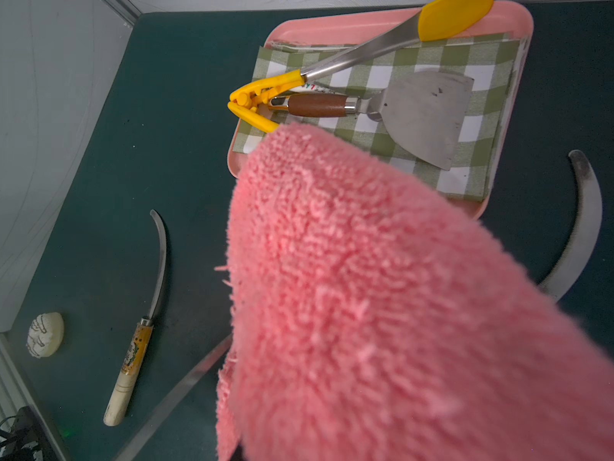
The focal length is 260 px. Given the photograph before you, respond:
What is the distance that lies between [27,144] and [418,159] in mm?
716

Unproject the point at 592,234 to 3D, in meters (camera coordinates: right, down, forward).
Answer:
(0.224, 0.003, 0.218)

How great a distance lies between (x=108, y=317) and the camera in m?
0.41

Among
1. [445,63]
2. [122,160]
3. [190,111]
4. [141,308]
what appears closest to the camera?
[445,63]

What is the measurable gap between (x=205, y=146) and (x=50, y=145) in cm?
40.1

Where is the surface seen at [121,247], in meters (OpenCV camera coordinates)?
(-0.323, 0.028, 0.431)

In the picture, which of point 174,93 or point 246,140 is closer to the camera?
point 246,140

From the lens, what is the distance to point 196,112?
0.42 metres

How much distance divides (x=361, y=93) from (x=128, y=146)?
1.476 ft

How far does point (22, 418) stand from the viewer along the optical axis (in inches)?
16.57

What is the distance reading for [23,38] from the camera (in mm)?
447

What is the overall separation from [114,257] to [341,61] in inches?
18.08

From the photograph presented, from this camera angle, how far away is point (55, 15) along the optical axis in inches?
18.66

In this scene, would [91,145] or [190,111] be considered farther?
[91,145]

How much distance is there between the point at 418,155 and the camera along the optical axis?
0.26 meters

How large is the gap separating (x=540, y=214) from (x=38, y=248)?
84.9cm

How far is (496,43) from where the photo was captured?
0.26m

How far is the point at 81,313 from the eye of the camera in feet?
1.43

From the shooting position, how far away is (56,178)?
531mm

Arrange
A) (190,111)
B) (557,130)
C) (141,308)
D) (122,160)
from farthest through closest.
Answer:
(122,160) > (190,111) > (141,308) > (557,130)

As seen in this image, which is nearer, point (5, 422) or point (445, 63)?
point (445, 63)

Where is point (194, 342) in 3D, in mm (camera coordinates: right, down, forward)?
(-151, 138, 338)

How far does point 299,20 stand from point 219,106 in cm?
16.6
